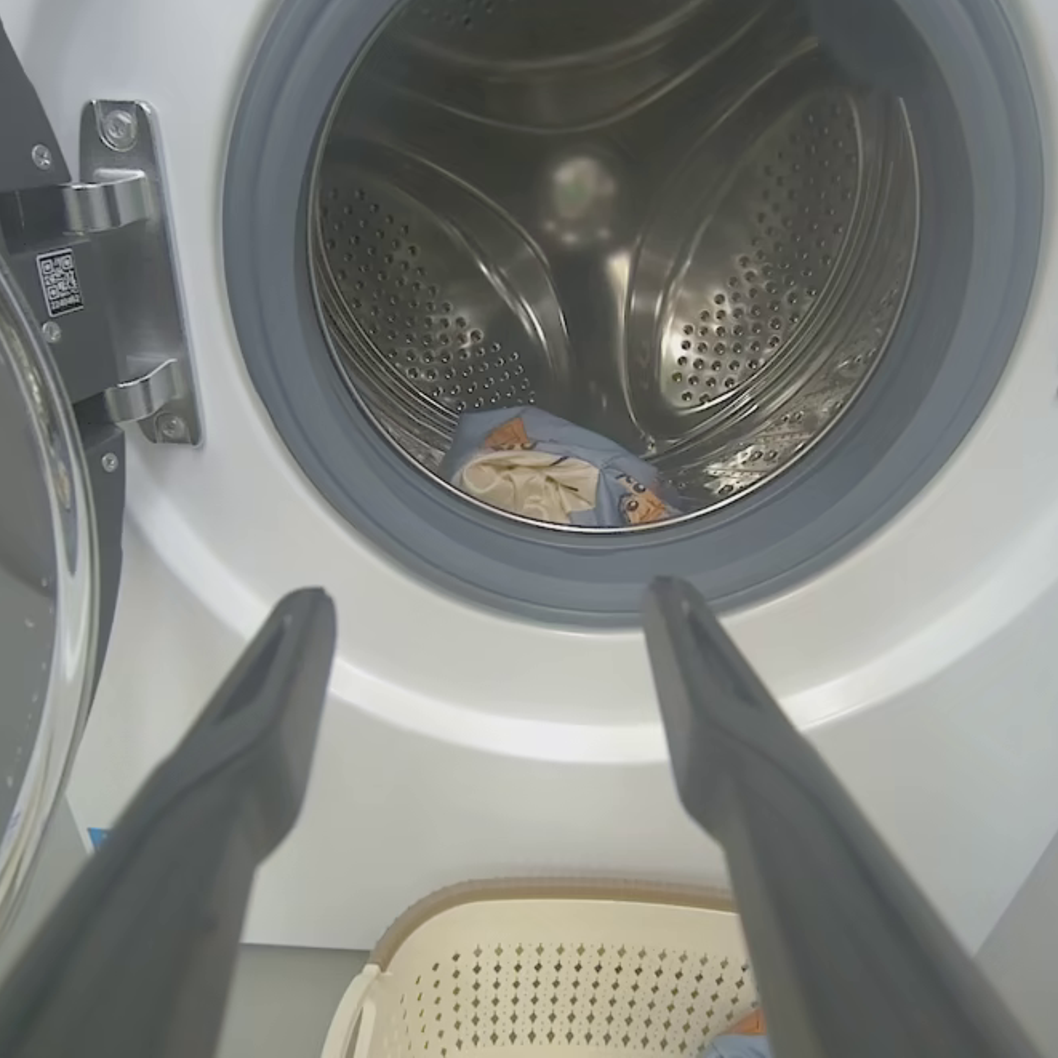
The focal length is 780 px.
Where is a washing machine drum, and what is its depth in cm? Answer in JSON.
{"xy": [642, 175], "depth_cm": 62.3}
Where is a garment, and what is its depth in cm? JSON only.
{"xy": [543, 468], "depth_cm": 53.1}
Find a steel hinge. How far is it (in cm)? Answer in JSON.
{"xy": [101, 292], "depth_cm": 28.9}
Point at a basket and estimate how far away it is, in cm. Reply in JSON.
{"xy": [549, 967], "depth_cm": 47.4}
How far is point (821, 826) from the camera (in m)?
0.069
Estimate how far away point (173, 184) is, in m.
0.305
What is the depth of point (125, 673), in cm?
39.9
